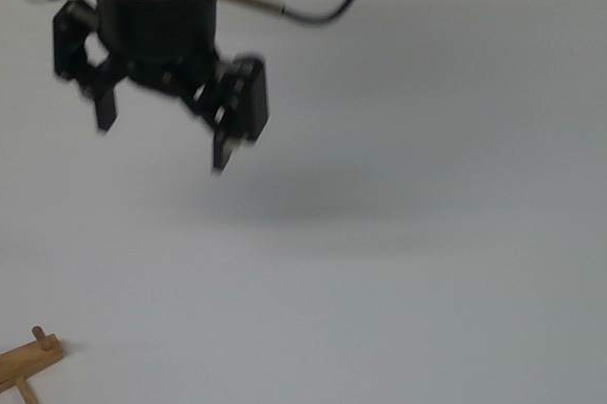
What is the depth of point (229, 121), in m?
0.649
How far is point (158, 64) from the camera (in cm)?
62.0
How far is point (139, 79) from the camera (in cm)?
63.9
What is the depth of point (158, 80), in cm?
63.4
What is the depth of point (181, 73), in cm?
61.9
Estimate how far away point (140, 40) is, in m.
0.572
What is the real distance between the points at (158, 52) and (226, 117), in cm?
8.6
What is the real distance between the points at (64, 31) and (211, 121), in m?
0.114
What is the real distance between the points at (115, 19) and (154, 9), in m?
0.030
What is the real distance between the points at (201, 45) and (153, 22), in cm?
4.2
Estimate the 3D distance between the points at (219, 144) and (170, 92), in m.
0.052
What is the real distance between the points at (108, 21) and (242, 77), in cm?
9.0
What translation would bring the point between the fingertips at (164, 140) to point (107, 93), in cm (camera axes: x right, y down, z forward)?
-3.8, -3.1, -1.9
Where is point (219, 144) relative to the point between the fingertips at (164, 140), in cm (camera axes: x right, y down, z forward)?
4.5, 0.8, -3.4
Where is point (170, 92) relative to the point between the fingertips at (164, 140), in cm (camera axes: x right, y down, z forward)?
1.4, -2.3, -6.2
